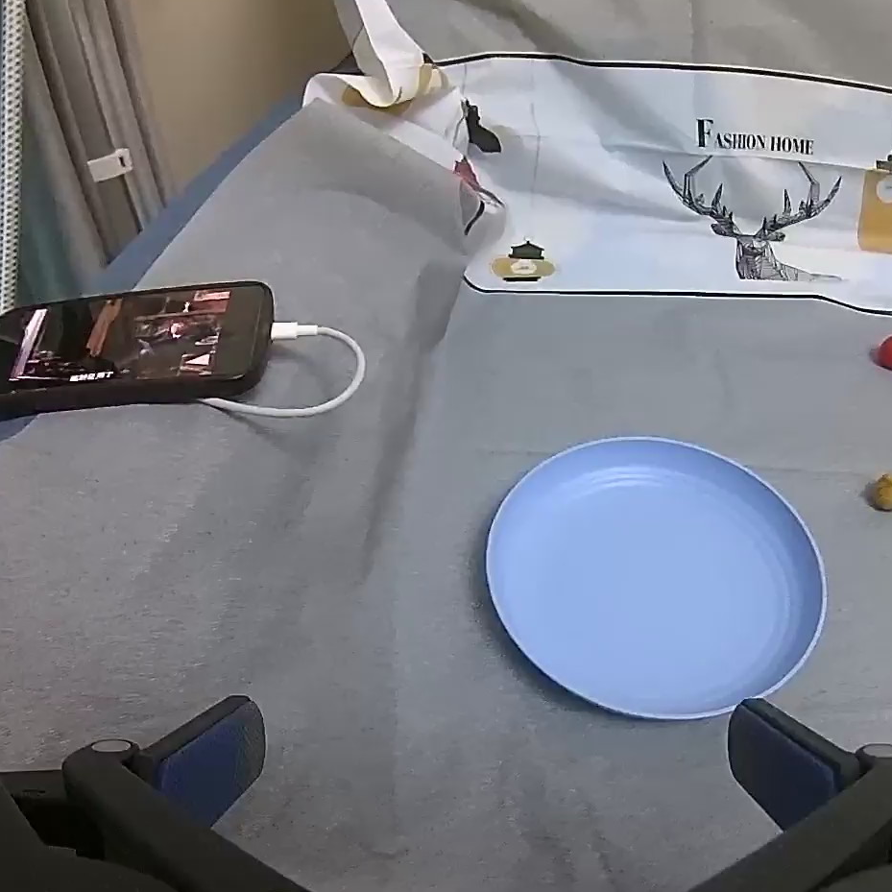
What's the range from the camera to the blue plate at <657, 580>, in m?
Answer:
0.410 meters
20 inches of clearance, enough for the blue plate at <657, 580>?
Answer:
yes
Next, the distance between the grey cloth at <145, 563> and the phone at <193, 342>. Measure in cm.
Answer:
11.3 centimeters
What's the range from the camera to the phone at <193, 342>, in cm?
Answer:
30.2 centimeters
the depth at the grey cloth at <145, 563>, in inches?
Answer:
9.8 inches
